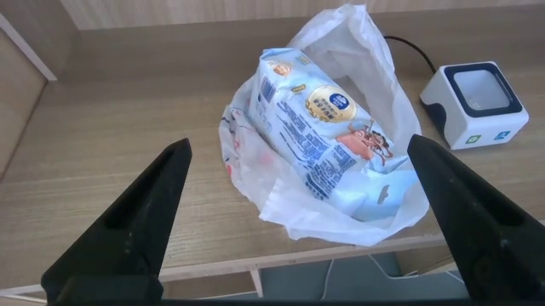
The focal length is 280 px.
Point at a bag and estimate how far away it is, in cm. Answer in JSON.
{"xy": [375, 203], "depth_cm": 28.2}
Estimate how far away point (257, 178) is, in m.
0.297
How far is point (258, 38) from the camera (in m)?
0.517
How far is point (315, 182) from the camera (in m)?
0.297
